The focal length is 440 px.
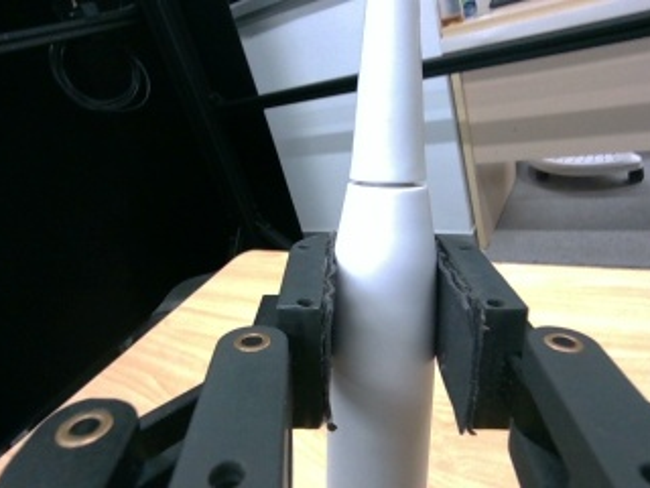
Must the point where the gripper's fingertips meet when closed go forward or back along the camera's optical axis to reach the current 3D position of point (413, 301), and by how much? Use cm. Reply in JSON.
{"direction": "back", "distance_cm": 2.0}

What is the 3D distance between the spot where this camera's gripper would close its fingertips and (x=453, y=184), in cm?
122.6

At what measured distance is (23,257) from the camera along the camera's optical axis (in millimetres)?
966

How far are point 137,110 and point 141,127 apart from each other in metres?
0.043

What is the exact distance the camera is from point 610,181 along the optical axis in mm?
1571

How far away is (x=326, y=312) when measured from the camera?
0.079 metres

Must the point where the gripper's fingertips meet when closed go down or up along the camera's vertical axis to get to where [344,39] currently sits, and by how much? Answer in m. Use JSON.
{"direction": "up", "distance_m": 0.526}

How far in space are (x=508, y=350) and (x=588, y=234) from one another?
4.897 feet

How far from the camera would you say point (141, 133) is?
1.207 meters

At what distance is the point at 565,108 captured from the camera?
1.116m

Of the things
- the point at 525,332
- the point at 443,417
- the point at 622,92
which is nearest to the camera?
the point at 525,332

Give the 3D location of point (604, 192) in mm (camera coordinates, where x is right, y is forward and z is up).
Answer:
(998, 1529, 185)

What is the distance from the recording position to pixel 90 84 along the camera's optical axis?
1095 mm

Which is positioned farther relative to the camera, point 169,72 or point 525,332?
point 169,72

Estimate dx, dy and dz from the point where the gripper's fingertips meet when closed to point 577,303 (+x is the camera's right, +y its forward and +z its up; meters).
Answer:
(0.199, 0.249, -0.044)

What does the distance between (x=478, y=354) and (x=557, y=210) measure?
165.3 centimetres

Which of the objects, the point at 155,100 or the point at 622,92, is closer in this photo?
the point at 622,92

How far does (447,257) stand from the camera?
9.5cm

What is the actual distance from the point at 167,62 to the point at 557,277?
3.715 feet

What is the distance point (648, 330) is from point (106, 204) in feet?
3.737

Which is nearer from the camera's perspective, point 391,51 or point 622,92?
point 391,51

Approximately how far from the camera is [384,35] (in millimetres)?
88

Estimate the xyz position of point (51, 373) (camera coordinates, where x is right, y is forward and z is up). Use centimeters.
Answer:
(-61.7, 101.8, -29.2)

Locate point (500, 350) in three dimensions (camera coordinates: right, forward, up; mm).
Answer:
(29, 73, -18)

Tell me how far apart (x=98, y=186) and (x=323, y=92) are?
1.976ft

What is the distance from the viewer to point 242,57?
3.995 feet

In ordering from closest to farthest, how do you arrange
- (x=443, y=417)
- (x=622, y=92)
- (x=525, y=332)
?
(x=525, y=332), (x=443, y=417), (x=622, y=92)
